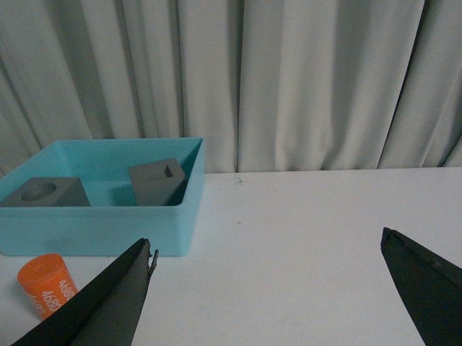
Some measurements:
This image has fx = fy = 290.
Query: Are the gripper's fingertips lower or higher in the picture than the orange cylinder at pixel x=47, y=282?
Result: higher
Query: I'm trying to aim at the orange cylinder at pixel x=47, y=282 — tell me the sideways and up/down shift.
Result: 215 millimetres left; 194 millimetres down
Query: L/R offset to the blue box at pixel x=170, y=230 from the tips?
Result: 96 millimetres left
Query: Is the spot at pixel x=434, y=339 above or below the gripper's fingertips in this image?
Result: below
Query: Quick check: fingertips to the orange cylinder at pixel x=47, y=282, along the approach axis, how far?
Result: around 140 millimetres
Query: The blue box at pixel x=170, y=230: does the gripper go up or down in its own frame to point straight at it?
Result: down
